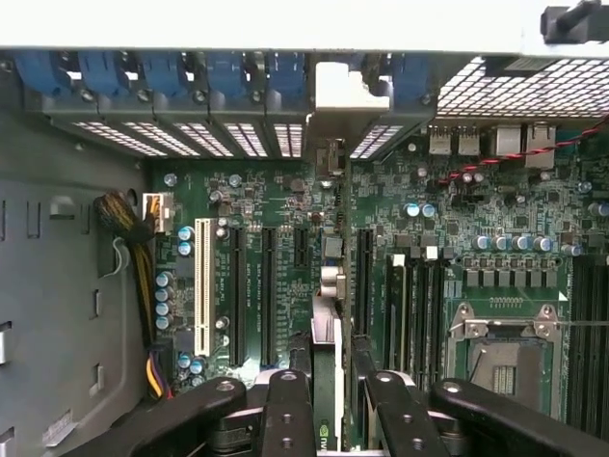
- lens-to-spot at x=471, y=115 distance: 20.5 cm
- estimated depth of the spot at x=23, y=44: 9.5 cm
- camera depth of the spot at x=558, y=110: 19.1 cm
